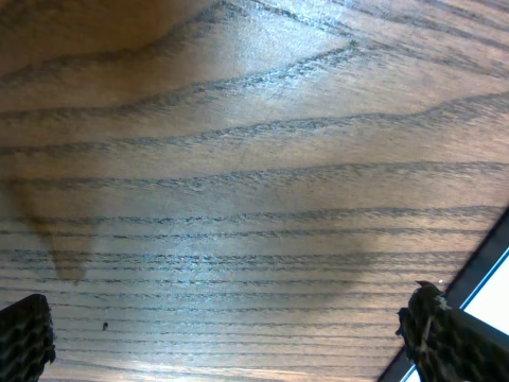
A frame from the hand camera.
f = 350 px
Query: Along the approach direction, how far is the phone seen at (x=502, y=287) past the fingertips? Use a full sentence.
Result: In the pointing direction, the distance still to close between the jaws and the phone seen at (x=502, y=287) is 26 mm.
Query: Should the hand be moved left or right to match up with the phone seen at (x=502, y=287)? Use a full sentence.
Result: To center on the phone seen at (x=502, y=287), the arm must translate right.
